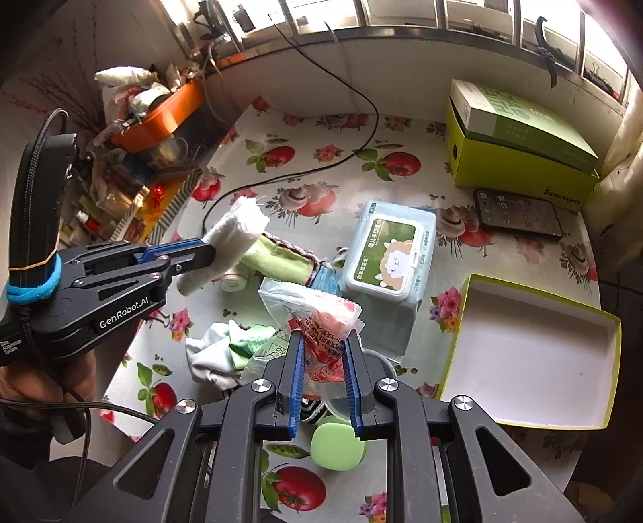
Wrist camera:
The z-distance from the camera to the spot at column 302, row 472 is 8.8 inches.
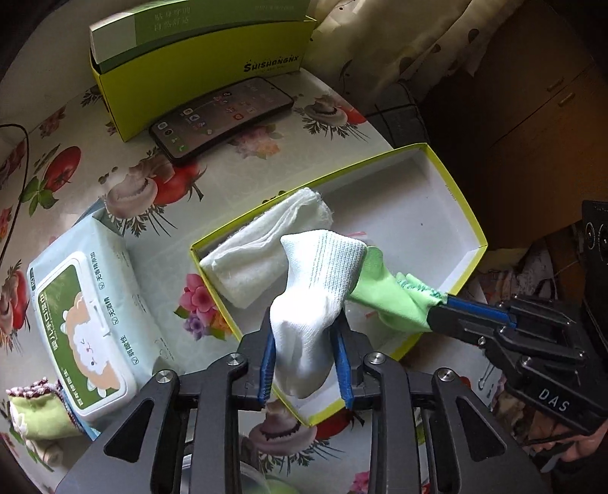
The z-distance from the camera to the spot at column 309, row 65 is 11.4 inches.
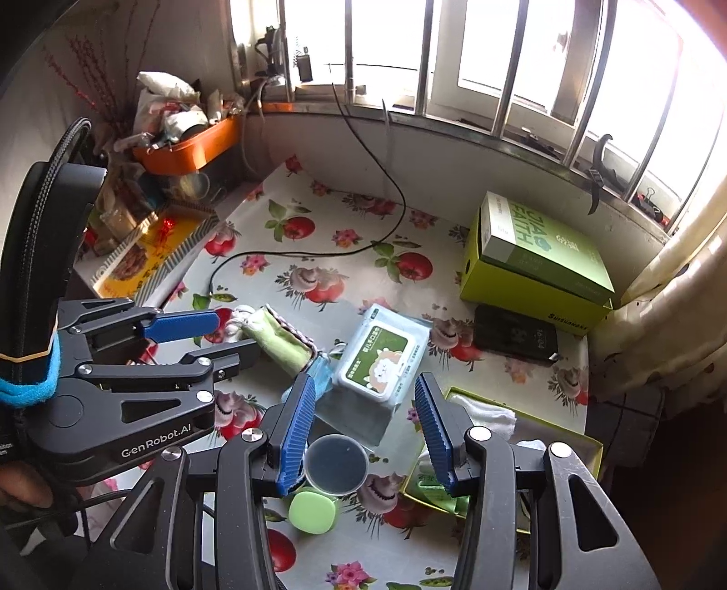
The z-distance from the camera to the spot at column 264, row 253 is 20.1 inches.
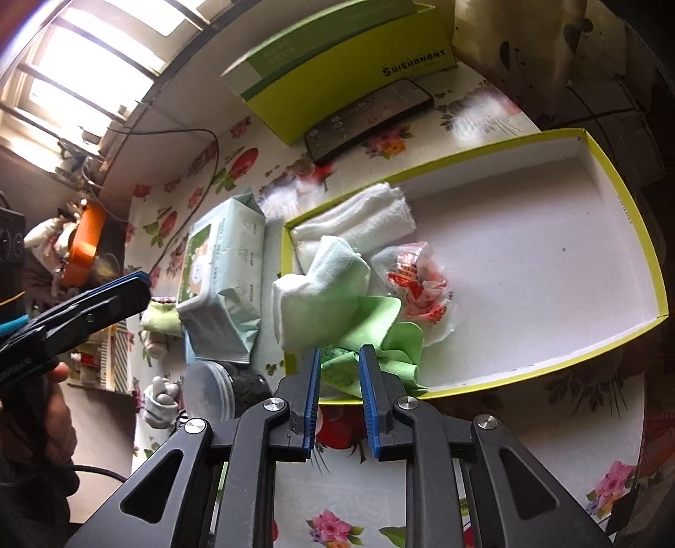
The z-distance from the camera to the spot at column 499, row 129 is 7.2 inches.
